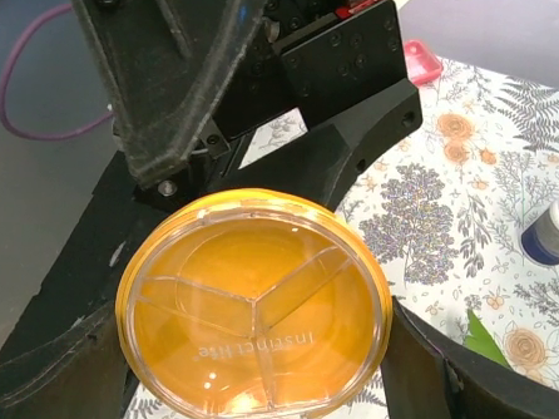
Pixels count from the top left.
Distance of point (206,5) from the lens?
Around 14.3 centimetres.
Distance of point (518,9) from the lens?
Around 65.5 centimetres.
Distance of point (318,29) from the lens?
Around 20.2 centimetres.
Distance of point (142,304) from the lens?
Around 12.6 centimetres.
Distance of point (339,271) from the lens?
Around 12.9 centimetres.
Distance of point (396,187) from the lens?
Around 56.6 centimetres.
